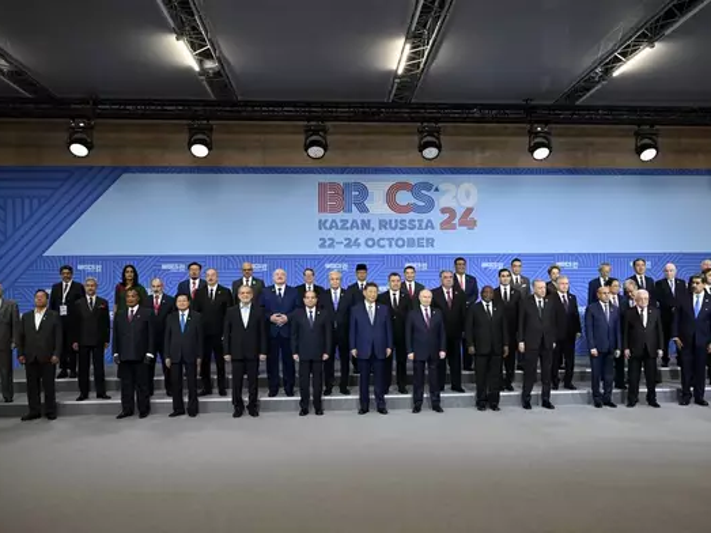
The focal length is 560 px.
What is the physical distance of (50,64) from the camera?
7.29 m

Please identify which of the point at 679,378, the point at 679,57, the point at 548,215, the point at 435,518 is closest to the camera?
the point at 435,518

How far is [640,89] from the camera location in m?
8.17

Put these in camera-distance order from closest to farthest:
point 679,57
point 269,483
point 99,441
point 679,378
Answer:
point 269,483, point 99,441, point 679,57, point 679,378

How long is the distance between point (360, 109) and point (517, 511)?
664cm

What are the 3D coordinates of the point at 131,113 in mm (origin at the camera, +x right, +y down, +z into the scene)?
(-3366, -2300, 8533)

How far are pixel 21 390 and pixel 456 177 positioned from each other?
24.5ft

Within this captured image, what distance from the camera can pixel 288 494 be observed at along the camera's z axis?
13.6 feet

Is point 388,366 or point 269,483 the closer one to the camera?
point 269,483

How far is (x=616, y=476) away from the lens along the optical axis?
439cm

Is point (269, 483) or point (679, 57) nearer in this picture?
point (269, 483)

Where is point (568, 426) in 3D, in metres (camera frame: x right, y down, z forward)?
(2.32, 1.74, 5.99)

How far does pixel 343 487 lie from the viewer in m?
4.26

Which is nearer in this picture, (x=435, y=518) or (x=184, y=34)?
(x=435, y=518)

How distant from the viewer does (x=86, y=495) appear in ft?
13.9

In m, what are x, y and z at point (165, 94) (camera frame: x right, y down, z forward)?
(-2.83, -2.56, 8.44)

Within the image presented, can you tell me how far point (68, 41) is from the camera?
659 centimetres

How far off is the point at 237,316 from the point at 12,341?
2907 millimetres

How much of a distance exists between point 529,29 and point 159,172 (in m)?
6.35

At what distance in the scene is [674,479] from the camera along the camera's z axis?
431 cm

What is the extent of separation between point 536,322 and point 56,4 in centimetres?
634

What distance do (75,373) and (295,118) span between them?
195 inches

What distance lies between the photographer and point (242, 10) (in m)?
5.77
